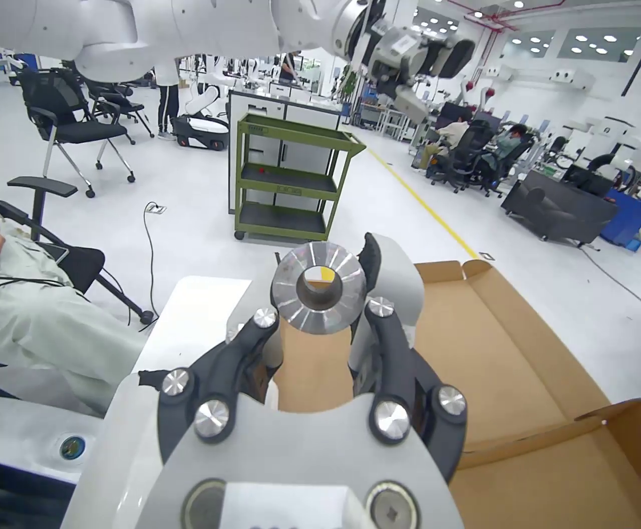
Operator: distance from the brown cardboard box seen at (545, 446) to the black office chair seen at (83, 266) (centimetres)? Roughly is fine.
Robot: 116
